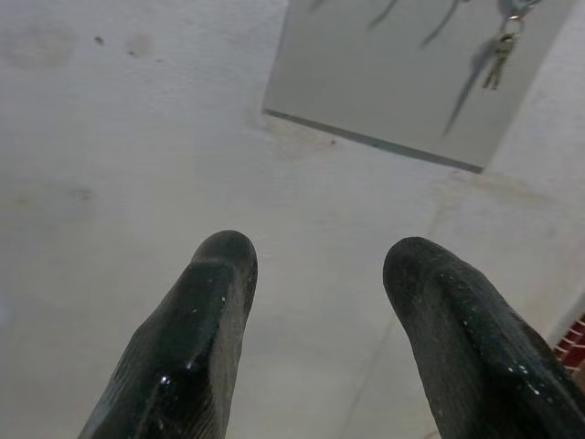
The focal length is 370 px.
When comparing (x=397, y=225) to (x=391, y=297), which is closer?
(x=391, y=297)

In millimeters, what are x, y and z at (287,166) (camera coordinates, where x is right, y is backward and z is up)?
(-13, -472, 66)

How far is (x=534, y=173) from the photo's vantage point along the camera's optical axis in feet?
1.647

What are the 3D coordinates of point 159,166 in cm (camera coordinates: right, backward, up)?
(-17.3, -46.4, 6.5)

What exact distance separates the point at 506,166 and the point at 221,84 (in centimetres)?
37.9

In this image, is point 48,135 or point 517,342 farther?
point 48,135

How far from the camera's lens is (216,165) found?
46.7cm

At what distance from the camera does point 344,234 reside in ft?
1.715

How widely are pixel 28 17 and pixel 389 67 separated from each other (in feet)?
1.266

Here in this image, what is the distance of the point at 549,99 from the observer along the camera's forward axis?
0.455 metres

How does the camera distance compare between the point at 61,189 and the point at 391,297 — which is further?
the point at 61,189

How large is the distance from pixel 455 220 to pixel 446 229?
0.017 metres

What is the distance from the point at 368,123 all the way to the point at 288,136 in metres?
0.098

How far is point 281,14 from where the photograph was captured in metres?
0.394

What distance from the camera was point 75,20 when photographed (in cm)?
38.7

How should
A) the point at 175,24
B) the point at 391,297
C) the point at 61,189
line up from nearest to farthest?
the point at 391,297 < the point at 175,24 < the point at 61,189

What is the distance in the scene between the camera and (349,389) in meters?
0.671

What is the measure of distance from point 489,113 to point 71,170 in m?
0.519

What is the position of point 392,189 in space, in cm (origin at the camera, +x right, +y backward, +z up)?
(12.5, -49.5, 3.9)

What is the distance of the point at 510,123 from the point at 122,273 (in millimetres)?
559

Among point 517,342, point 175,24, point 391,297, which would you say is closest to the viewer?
point 517,342

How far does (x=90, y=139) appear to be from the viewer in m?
0.445

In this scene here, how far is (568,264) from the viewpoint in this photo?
58.2cm
